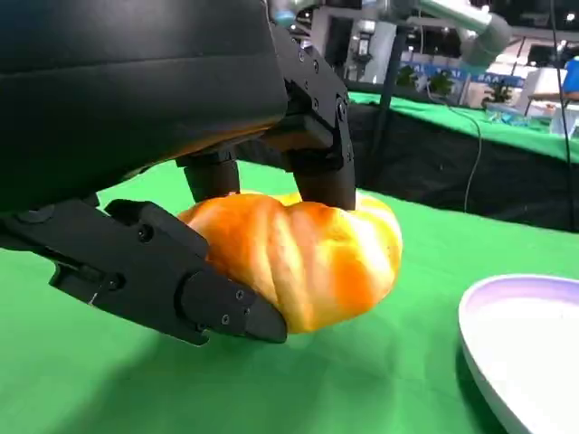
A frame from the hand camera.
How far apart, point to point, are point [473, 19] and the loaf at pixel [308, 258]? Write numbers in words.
One hundred fifty-four centimetres.

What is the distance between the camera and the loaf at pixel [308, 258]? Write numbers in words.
Twelve centimetres.

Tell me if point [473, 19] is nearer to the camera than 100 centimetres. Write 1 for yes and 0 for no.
0

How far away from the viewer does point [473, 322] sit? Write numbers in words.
Nineteen centimetres.

